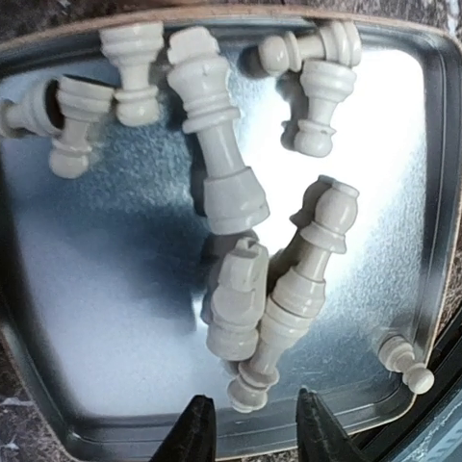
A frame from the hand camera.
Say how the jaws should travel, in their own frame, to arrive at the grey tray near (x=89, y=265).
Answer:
left: 5.5 cm / up: 3.7 cm / forward: 2.4 cm
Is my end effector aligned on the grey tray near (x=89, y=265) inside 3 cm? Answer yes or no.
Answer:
no
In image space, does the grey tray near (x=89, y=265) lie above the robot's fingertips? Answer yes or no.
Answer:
yes
